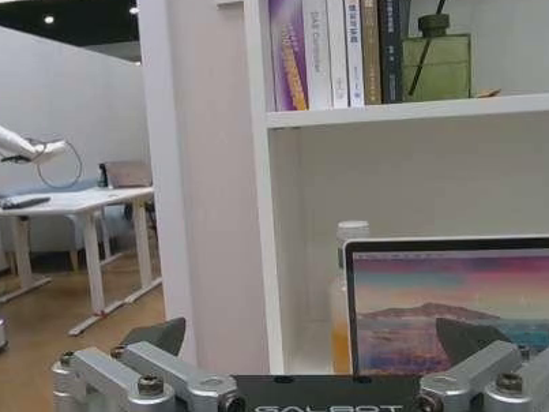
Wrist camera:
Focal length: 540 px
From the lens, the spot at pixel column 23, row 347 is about 116 inches away.
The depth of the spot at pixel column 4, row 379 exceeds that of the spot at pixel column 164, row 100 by 65 inches.
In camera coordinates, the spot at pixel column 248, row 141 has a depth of 36 inches.
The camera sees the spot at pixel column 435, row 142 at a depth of 33 inches.
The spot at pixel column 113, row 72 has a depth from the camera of 243 inches.
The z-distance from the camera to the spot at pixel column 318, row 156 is 35 inches.
